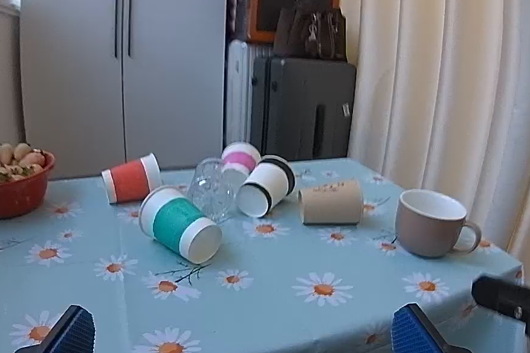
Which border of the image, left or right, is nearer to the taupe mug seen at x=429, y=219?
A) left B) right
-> B)
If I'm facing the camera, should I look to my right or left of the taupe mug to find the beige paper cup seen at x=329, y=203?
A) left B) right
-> B)
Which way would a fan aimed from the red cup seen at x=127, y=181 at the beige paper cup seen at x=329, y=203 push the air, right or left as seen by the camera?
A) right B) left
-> A)
